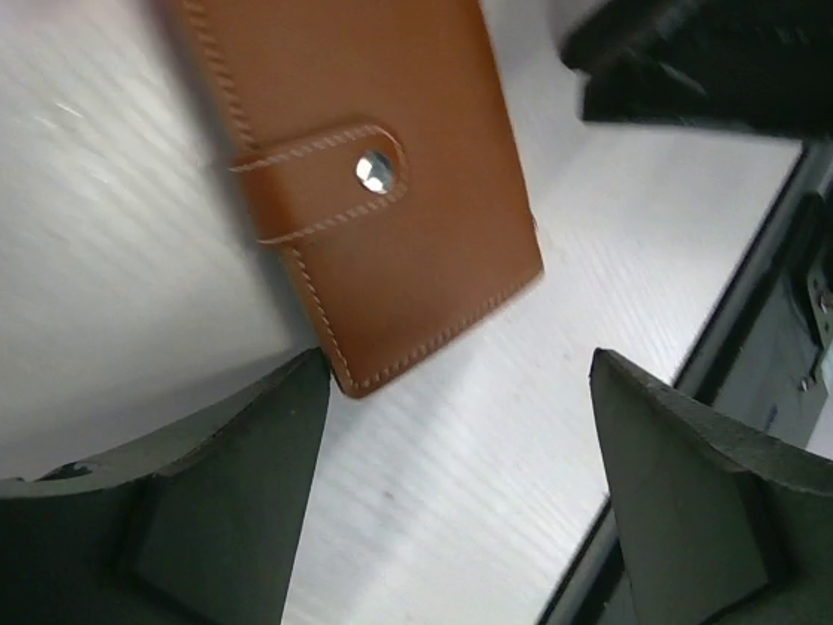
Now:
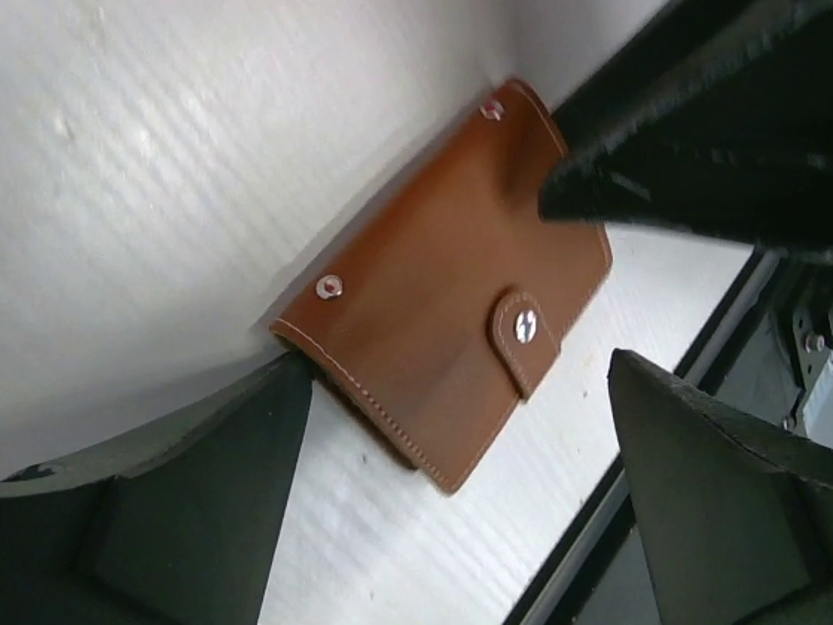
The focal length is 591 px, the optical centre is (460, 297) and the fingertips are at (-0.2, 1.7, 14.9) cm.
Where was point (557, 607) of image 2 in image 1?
[588, 595]
